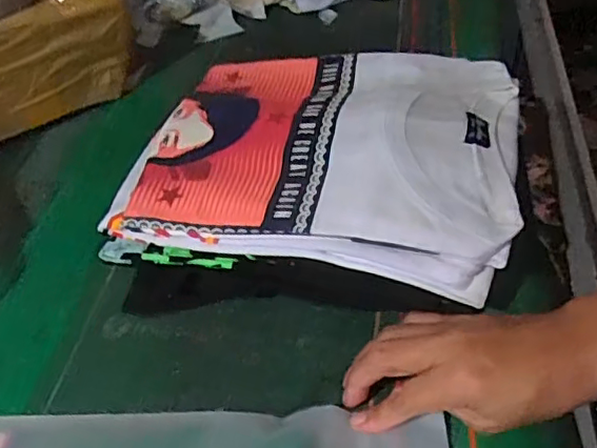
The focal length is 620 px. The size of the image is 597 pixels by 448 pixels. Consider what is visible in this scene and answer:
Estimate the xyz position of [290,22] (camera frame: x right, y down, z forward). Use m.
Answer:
(-0.011, -0.260, 0.794)

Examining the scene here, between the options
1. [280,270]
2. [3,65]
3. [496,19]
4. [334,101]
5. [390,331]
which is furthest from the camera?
[496,19]

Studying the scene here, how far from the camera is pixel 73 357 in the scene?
0.463 meters

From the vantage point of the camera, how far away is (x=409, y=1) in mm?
834

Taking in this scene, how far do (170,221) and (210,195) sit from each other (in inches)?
1.34

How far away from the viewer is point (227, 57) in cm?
77.5

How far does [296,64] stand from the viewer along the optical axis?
0.546m

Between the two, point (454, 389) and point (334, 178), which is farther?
point (334, 178)

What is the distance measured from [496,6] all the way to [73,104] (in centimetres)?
57.5

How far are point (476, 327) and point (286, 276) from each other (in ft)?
0.435

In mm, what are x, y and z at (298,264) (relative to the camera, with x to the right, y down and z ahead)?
(0, 28, 419)

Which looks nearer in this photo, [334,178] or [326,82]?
[334,178]

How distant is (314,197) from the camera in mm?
420

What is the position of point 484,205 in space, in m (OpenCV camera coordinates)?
(0.120, -0.012, 0.398)

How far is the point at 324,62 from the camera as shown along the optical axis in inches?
21.25

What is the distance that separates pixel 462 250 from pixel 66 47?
0.456 meters

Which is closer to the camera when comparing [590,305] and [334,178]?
[590,305]

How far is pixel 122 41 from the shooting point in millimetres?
661

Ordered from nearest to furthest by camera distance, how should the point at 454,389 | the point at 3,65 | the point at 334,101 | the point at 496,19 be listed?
the point at 454,389 < the point at 334,101 < the point at 3,65 < the point at 496,19

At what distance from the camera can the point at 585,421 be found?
37.8 cm

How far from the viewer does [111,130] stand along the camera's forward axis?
2.217 ft

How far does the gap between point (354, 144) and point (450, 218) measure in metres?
0.091

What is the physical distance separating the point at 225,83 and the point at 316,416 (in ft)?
1.024
